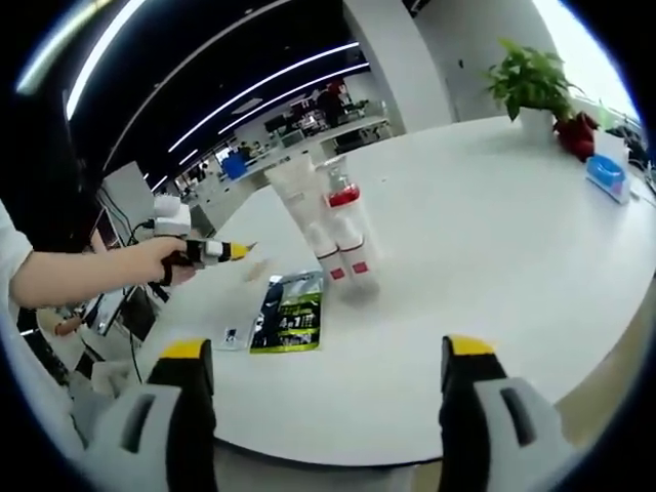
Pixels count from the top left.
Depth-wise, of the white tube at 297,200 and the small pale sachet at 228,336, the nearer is the white tube.
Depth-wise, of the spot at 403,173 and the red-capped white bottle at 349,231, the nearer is the red-capped white bottle at 349,231.
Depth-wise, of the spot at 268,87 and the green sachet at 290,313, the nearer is the green sachet at 290,313.
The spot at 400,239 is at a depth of 34.0 centimeters.
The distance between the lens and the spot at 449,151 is 57.4 centimeters.
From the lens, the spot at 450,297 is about 21.6 centimeters away.
